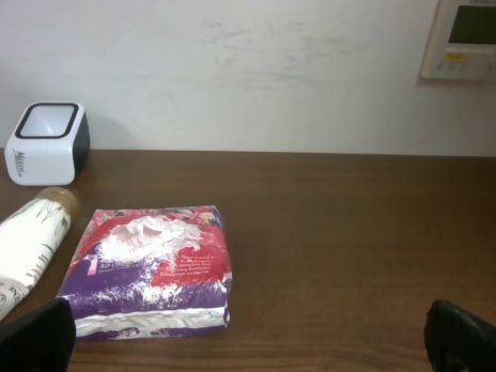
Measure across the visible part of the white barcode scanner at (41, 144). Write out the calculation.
Real size ~ 11.2 cm
Endpoints: (8, 144), (89, 144)
Apparent size = 89 - 8 = 81 px
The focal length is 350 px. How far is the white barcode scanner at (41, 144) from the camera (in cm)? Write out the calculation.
Depth = focal length * real size / apparent size = 350 * 11.2 / 81 = 48.4 cm
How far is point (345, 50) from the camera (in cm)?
55.4
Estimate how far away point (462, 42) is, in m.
0.550
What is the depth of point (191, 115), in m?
0.598
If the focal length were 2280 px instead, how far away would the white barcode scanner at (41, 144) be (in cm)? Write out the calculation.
Depth = focal length * real size / apparent size = 2280 * 11.2 / 81 = 315.3 cm
